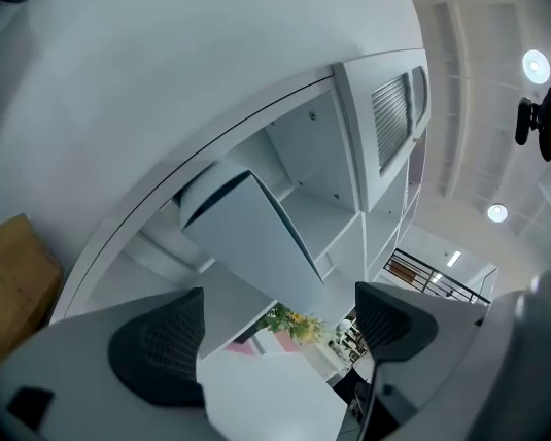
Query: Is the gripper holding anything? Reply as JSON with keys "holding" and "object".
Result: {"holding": false, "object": null}
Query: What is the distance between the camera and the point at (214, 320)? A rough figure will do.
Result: roughly 320 mm
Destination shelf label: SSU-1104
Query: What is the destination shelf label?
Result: SSU-1104
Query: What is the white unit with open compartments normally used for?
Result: It is normally used for storing or displaying things.
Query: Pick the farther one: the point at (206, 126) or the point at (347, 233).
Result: the point at (347, 233)
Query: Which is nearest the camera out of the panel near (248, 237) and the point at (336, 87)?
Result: the panel near (248, 237)
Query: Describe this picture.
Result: A tilted wrist-camera view shows dark-tipped gripper fingers in front of a white cabinet with an open drawer or tilted panel, with flowers and ceiling lights in the background.
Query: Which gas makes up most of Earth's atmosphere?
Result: Nitrogen
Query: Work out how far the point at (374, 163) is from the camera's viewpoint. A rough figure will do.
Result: roughly 268 mm
